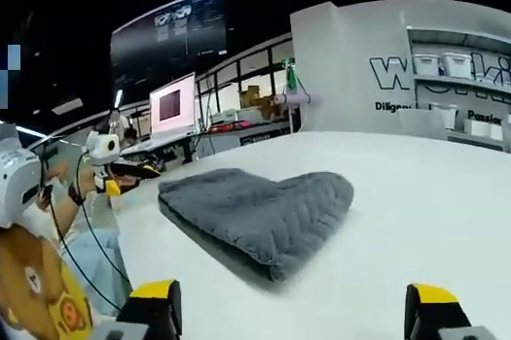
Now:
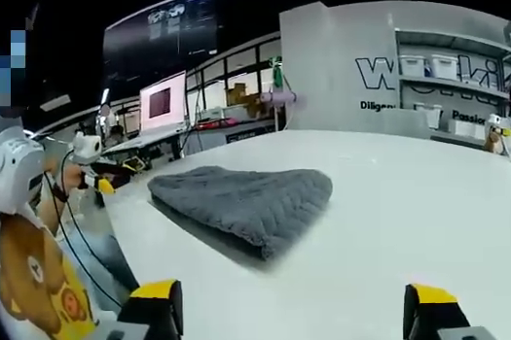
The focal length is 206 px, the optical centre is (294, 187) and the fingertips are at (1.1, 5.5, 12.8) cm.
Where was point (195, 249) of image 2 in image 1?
[200, 260]
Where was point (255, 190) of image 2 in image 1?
[271, 195]
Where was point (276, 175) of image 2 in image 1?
[295, 179]
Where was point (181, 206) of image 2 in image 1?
[188, 213]
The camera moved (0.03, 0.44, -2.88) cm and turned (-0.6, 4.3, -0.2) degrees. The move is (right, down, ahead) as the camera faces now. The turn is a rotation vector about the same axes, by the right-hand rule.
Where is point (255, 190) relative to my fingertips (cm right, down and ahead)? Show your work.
Match in image 1: (271, 195)
Lens distortion: small
Corrected for the turn = (271, 195) rotated by (0.6, -4.3, 0.2) degrees = (255, 193)
Shift in y = 193 − 190 = 3 px, too small to triangulate
Depth ≈ 30.7 cm
Right of the camera ≈ -5.9 cm
Down from the camera ≈ 0.6 cm
From the fingertips = (right, down, depth) − fingertips = (-5.9, 0.6, 30.7) − (1.1, 5.5, 12.8) = (-7.0, -4.9, 17.9) cm
Between the fingers? no
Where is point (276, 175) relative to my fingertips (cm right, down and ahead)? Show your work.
Match in image 1: (295, 179)
Lens distortion: small
Corrected for the turn = (295, 179) rotated by (0.6, -4.3, 0.2) degrees = (280, 177)
Shift in x = 280 − 276 = 4 px, too small to triangulate
Depth ≈ 34.6 cm
Right of the camera = (x − centre x) × depth / focal length = (276 − 294) × 34.6 / 206 = -3.0 cm
Down from the camera = (y − centre y) × depth / focal length = (175 − 187) × 34.6 / 206 = -2.0 cm
From the fingertips = (right, down, depth) − fingertips = (-3.0, -2.0, 34.6) − (1.1, 5.5, 12.8) = (-4.1, -7.5, 21.8) cm
Between the fingers? no
